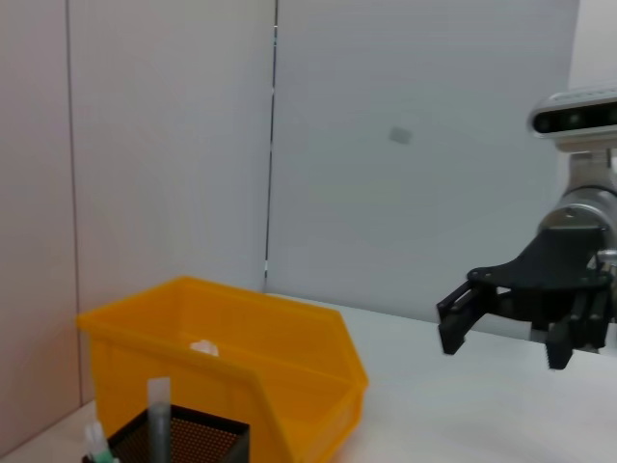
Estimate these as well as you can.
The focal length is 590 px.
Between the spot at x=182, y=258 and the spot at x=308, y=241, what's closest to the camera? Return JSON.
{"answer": "spot at x=182, y=258"}

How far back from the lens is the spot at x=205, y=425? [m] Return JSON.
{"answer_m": 0.374}

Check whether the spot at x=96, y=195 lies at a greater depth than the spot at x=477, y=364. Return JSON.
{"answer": false}

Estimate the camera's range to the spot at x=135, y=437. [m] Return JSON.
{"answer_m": 0.371}

